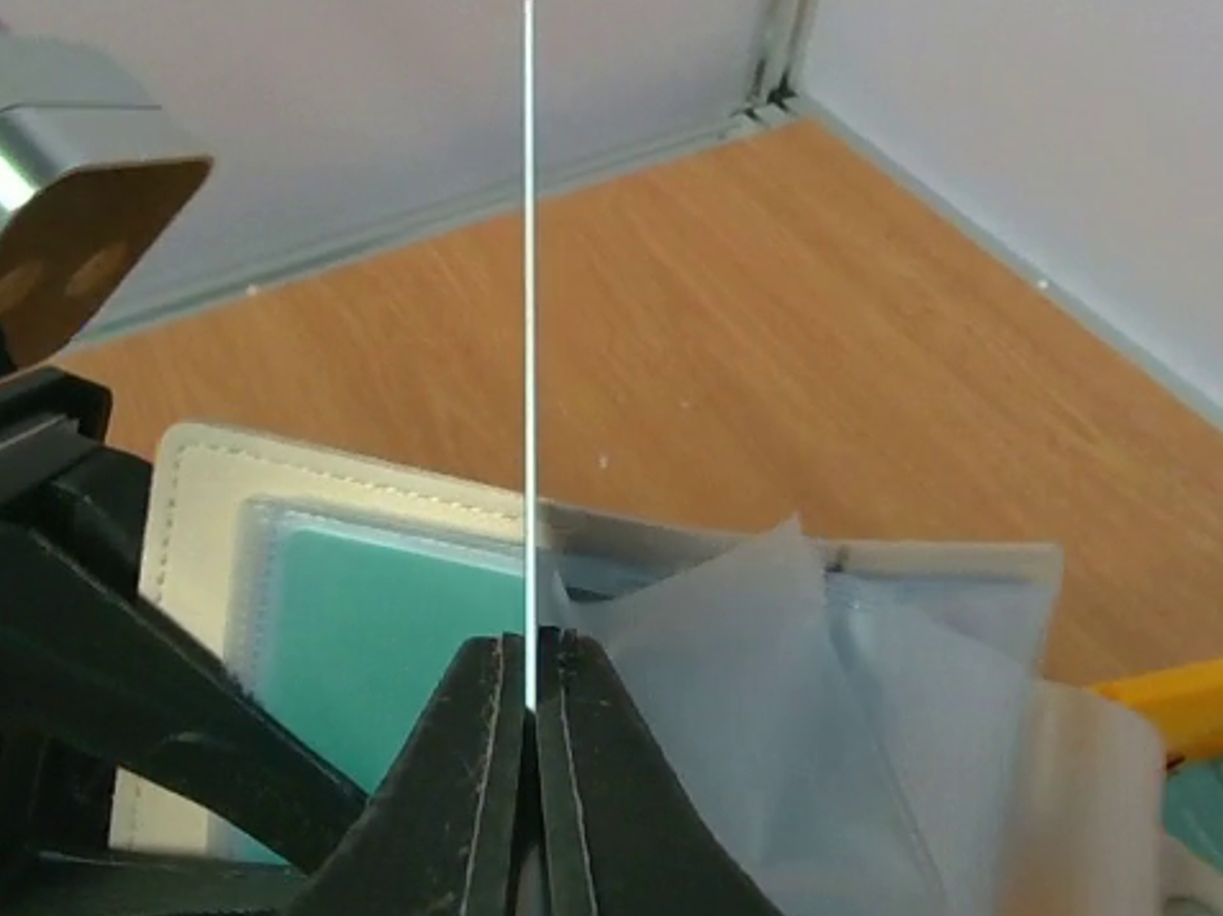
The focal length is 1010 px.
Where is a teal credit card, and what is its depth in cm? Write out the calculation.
Position in the image: (352, 611)
Edge pixels: (351, 776), (389, 527)
Span in pixels = sqrt((389 - 351)^2 + (776 - 527)^2) = 252 px
Physical span: about 3.5 cm
Depth = focal length * physical span / span in pixels = 1010 * 3.5 / 252 = 14.0 cm
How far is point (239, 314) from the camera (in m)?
0.580
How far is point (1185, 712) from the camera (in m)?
0.361
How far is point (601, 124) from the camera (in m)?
0.752
